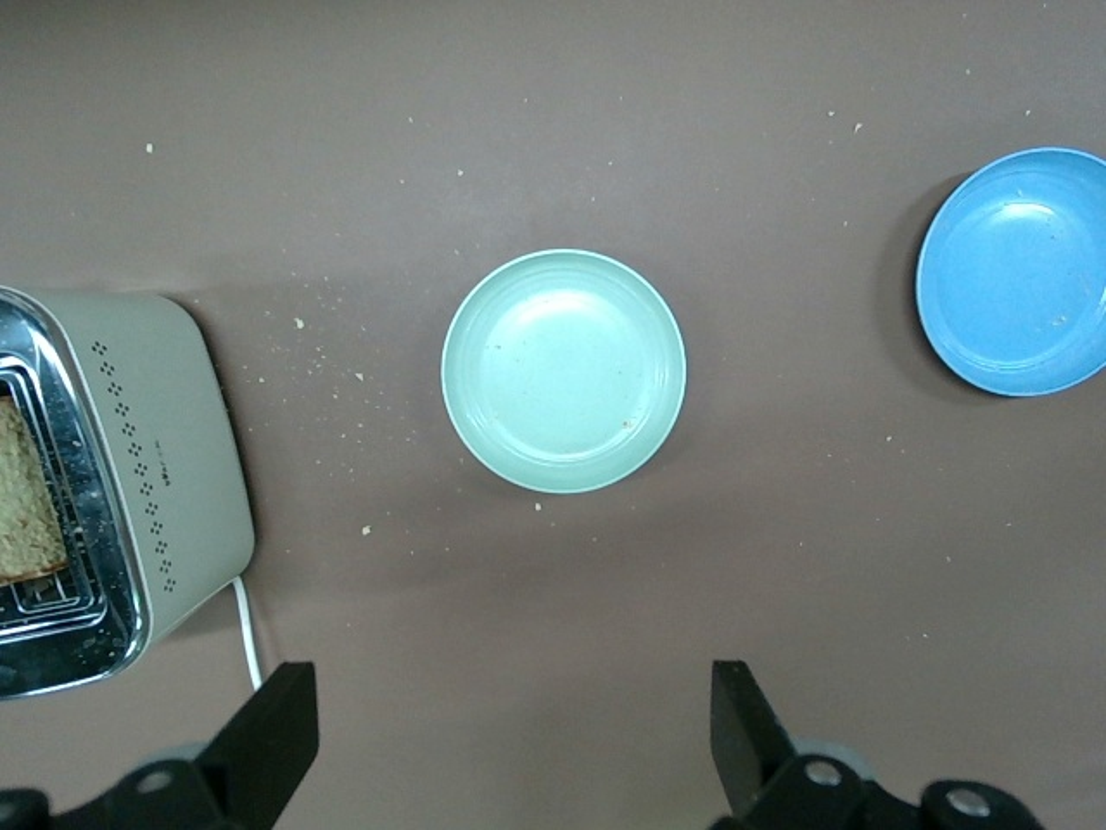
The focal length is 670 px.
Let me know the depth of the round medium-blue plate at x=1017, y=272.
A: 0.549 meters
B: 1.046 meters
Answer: A
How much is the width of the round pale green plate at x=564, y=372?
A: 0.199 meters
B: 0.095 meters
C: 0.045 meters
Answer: A
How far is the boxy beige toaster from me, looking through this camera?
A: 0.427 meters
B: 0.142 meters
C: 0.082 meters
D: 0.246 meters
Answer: A
